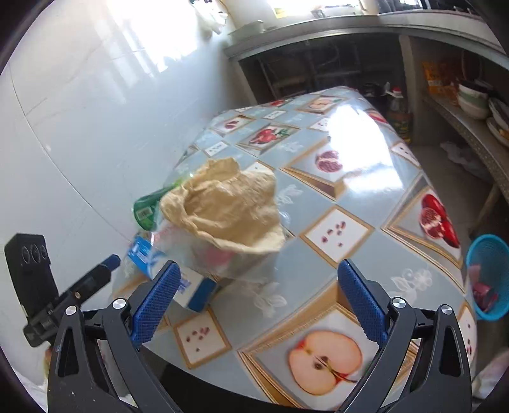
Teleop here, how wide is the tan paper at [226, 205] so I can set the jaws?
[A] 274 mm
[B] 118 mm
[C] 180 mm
[B] 118 mm
